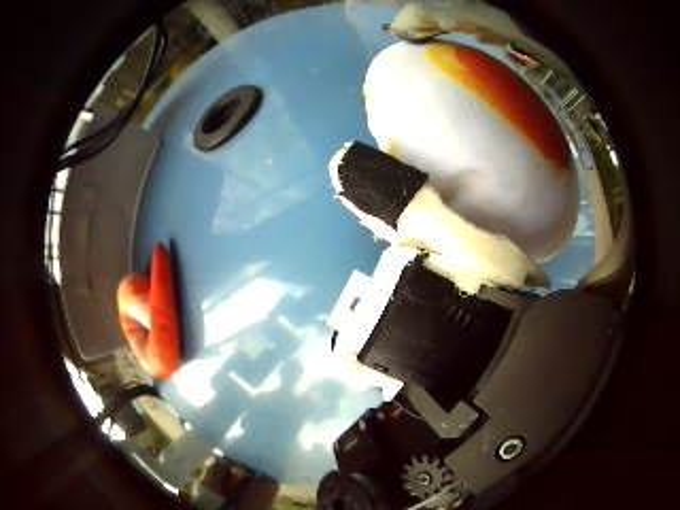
Input: How much distance separates the camera from the surface at [302, 294]?
Output: approx. 8.4 centimeters
Input: the depth at the surface at [319, 228]?
Output: approx. 8.3 centimeters
Input: Can you tell how far the surface at [321, 281] is from the camera?
Output: approx. 8.3 centimeters
Input: Would you say the surface at [247, 217] lies more than 20 centimeters from where the camera is?
Output: no
Input: Straight-line distance, the surface at [341, 277] to the surface at [273, 124]?
Output: approx. 11.1 centimeters
Input: Now find how far the surface at [302, 294] is from the surface at [319, 228].
Output: approx. 3.6 centimeters
Input: Guess how far the surface at [273, 124] is from the lens.
Output: approx. 8.7 centimeters
